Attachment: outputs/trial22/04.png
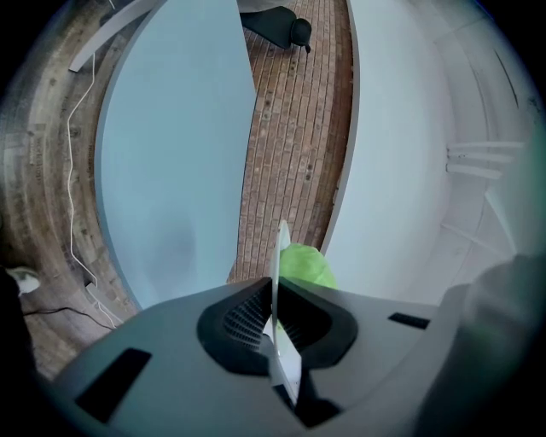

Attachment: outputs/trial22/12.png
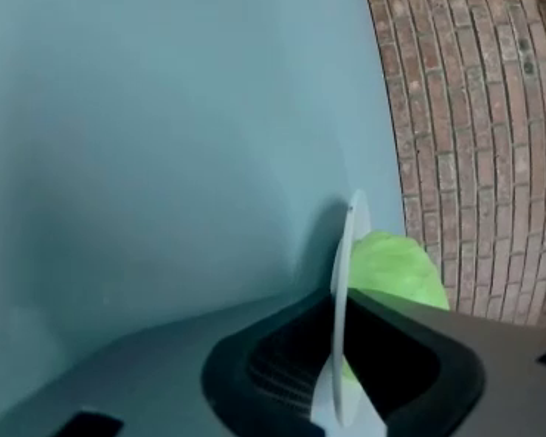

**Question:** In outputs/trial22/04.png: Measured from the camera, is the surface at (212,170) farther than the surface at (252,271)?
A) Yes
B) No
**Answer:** B

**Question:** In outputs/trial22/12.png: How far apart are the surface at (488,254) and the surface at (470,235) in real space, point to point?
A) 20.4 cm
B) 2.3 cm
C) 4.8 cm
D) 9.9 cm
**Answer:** D

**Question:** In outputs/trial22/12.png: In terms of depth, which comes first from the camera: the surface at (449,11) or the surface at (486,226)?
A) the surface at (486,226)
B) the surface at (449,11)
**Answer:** B

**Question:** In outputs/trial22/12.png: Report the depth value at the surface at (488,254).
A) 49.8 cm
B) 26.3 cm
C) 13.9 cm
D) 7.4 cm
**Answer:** A

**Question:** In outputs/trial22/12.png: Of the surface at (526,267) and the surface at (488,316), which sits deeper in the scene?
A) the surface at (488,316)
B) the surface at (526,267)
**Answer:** A

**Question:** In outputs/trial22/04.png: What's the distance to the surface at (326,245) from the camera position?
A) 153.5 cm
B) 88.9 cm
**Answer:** B

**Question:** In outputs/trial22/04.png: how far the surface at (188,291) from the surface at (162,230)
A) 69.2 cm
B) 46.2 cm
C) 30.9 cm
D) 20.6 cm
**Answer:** D

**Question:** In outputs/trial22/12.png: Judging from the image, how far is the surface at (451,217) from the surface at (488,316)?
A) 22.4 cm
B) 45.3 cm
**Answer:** B

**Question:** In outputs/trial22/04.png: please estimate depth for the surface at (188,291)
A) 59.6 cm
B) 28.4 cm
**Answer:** B

